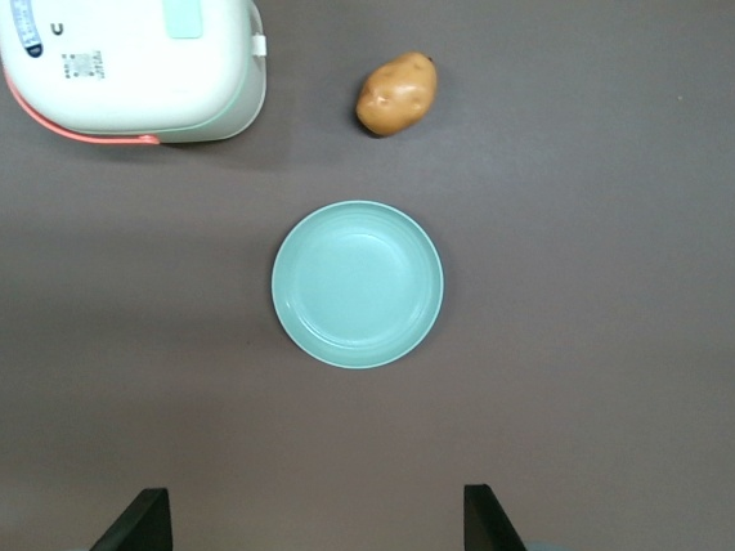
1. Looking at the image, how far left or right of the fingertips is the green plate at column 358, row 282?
Right by 1.3 centimeters
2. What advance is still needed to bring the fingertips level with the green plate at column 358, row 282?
~44.4 centimeters
